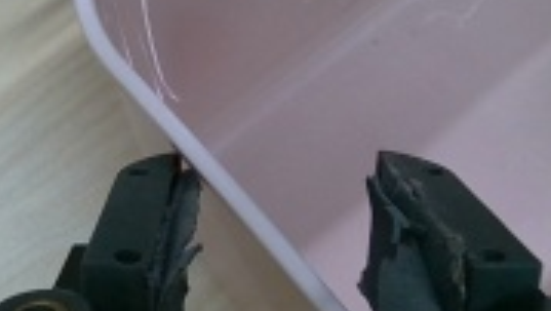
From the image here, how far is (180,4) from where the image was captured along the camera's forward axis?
0.567ft

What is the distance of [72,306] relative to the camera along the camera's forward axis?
2.74 inches

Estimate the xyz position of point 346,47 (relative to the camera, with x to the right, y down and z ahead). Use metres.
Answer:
(0.024, -0.038, 0.240)

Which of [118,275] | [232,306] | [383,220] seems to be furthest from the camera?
[232,306]

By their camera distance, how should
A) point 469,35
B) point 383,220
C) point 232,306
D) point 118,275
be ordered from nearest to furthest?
point 118,275
point 383,220
point 232,306
point 469,35

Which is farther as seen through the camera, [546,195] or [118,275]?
[546,195]

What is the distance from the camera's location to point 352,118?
232 mm

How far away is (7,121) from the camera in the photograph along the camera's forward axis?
224 mm

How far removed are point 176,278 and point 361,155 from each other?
0.500ft

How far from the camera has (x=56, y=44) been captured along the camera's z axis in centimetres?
23.4

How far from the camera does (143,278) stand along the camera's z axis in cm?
7.3

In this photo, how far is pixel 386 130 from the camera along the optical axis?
0.23 metres

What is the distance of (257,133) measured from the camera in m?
0.23

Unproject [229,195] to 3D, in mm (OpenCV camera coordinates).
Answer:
(-6, 5, 90)

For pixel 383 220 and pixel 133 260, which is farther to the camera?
pixel 383 220

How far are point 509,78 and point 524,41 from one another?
16mm

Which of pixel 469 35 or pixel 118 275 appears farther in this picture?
pixel 469 35

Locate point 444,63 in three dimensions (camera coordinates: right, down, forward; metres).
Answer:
(0.059, -0.032, 0.242)

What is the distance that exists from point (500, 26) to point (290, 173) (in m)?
0.10

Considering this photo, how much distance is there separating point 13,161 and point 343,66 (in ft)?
0.39

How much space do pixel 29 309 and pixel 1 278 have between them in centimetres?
15.2

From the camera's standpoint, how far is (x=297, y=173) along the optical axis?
0.22 meters

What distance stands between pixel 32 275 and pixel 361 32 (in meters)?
0.14
